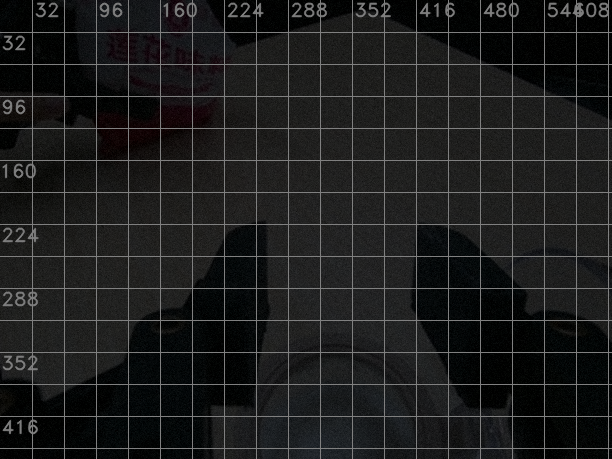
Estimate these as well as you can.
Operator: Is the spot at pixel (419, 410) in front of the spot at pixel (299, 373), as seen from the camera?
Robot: yep
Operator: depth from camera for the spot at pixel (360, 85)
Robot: As far as I can tell, the spot at pixel (360, 85) is 51.3 cm from the camera.
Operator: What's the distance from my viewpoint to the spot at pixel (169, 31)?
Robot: The distance from the camera to the spot at pixel (169, 31) is 34.9 cm.
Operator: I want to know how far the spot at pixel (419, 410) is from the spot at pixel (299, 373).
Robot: The distance from the spot at pixel (419, 410) to the spot at pixel (299, 373) is 5.5 cm.
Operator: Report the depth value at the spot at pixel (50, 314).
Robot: The distance between the camera and the spot at pixel (50, 314) comes out to 30.5 cm.
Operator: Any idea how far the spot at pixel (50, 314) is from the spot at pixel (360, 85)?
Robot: Going straight from the spot at pixel (50, 314) to the spot at pixel (360, 85) covers 40.8 cm.
